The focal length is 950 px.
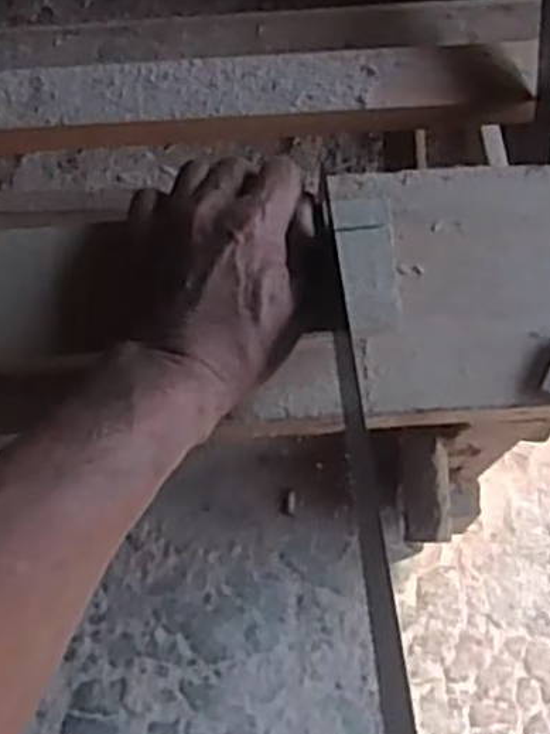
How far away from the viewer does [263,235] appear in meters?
0.44

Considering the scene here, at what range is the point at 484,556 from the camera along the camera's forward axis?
1.15m

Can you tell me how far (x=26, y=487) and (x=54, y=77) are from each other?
376 millimetres

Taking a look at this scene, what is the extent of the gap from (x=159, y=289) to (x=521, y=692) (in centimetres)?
84.8

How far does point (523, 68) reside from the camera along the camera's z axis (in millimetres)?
631

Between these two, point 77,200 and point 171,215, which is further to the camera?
point 77,200

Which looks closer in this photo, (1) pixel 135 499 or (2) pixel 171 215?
(1) pixel 135 499

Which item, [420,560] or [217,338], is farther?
[420,560]

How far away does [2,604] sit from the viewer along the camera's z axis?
30.8 cm

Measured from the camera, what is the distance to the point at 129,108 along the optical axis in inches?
24.45

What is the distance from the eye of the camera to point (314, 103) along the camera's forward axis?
0.62m

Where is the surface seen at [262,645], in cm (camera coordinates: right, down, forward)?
(-1.5, 31.1, 112.8)

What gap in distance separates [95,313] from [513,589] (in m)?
0.82

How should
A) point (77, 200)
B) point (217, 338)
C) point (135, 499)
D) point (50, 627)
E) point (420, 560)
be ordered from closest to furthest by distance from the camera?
point (50, 627) < point (135, 499) < point (217, 338) < point (77, 200) < point (420, 560)

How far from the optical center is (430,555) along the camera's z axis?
45.40 inches

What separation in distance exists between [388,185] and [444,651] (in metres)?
0.75

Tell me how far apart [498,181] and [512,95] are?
0.453 ft

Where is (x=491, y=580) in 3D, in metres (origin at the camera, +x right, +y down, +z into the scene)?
(0.253, 0.244, 1.147)

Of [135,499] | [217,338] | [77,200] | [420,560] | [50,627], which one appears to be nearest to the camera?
[50,627]

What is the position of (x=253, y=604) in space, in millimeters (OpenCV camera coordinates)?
(-25, 268, 1136)

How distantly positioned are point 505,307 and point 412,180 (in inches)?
3.51

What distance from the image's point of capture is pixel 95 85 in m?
0.62

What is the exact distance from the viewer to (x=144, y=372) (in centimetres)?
41.4
